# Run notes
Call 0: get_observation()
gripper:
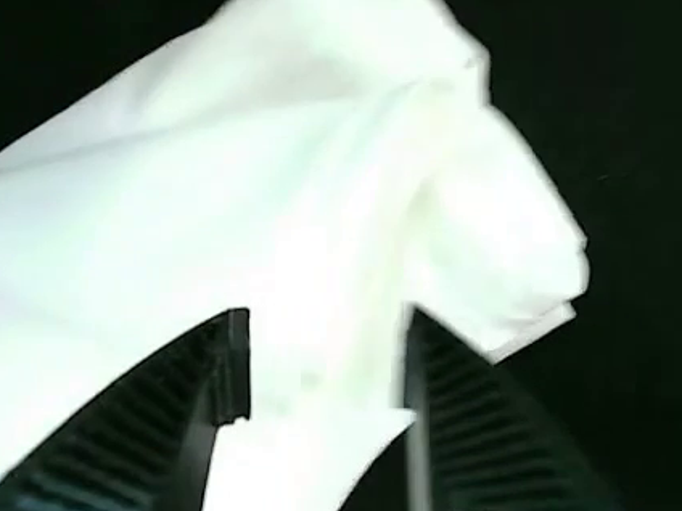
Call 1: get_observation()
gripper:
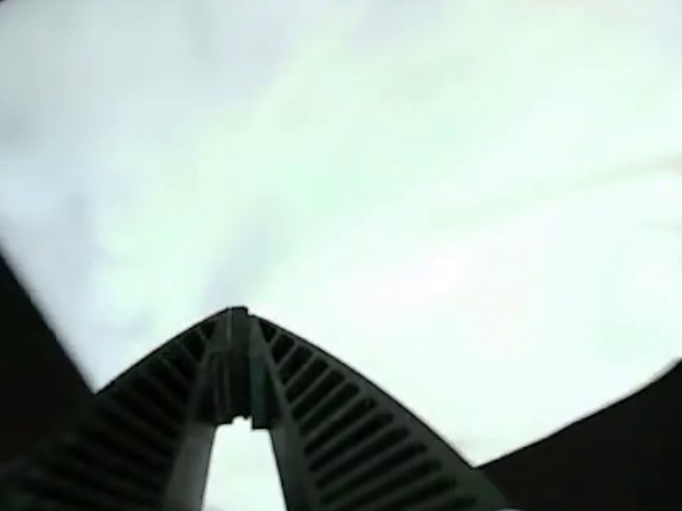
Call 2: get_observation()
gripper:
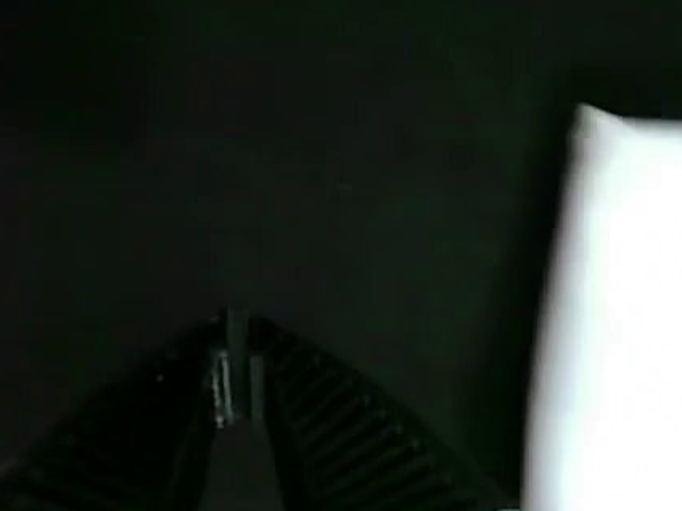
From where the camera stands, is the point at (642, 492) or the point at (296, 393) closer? The point at (296, 393).
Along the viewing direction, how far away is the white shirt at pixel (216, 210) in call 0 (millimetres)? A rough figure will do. Approximately 195mm.
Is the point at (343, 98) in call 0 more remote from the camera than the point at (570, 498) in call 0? Yes.
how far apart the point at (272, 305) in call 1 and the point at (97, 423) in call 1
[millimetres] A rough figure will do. Approximately 112mm.
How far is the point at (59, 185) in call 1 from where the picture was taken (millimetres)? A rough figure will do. Approximately 186mm.
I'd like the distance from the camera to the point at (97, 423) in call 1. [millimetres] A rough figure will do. Approximately 97mm.
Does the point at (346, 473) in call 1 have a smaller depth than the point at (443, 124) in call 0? Yes.
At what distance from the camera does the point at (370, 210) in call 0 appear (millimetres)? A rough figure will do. Approximately 190mm.
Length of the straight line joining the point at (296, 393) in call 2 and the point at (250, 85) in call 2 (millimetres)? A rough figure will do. Approximately 60mm.
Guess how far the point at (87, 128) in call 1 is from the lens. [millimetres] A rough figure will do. Approximately 181mm.
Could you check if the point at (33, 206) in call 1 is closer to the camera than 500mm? Yes.
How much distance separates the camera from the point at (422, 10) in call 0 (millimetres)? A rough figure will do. Approximately 194mm.
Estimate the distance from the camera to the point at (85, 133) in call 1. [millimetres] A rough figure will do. Approximately 181mm.
